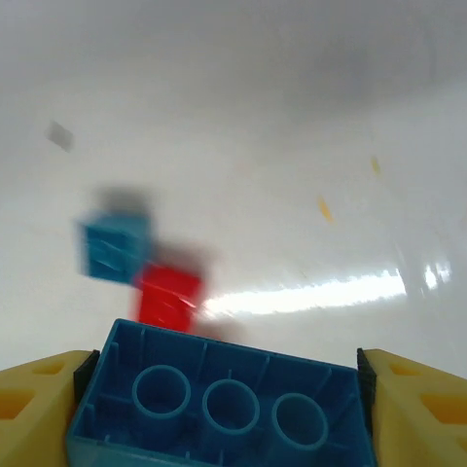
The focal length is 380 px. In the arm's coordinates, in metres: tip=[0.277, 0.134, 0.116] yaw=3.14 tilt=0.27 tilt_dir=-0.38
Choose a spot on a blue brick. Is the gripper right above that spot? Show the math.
Blue brick: at (172, 398)
Going straight down, the gripper lands at: (224, 370)
Error right in the image ≈ -0.009 m
Error up in the image ≈ 0.000 m
Image right, in the arm's axes = (cos(yaw), sin(yaw)) = (cos(3.14), sin(3.14)) = (-1.000, 0.002)
Image up, in the arm's axes = (-sin(yaw), cos(yaw)) = (-0.002, -1.000)
Move = error right × image right + error up × image up = -0.009 × (-1.000, 0.002) + 0.000 × (-0.002, -1.000) = (0.009, 0.000) m
New position = tip + move = (0.277, 0.134) + (0.009, 0.000) = (0.286, 0.134) m
Distance to move = √(0.009² + 0.000²) = 0.009 m
Lined up (within 0.02 m)? 0.009 < 0.02, so yes
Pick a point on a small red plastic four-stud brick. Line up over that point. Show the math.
Small red plastic four-stud brick: at (169, 297)
Going straight down, the gripper lands at: (224, 370)
Error right in the image ≈ -0.052 m
Error up in the image ≈ -0.037 m, after correcting for the viewing angle (in raw pixels, the point is above the landing spot)
Image right, in the arm's axes = (cos(yaw), sin(yaw)) = (cos(3.14), sin(3.14)) = (-1.000, 0.002)
Image up, in the arm's axes = (-sin(yaw), cos(yaw)) = (-0.002, -1.000)
Move = error right × image right + error up × image up = -0.052 × (-1.000, 0.002) + (-0.037) × (-0.002, -1.000) = (0.052, 0.037) m
New position = tip + move = (0.277, 0.134) + (0.052, 0.037) = (0.329, 0.171) m
Distance to move = √(0.052² + 0.037²) = 0.064 m
Lined up already (within 0.02 m)? 0.064 ≥ 0.02, so no
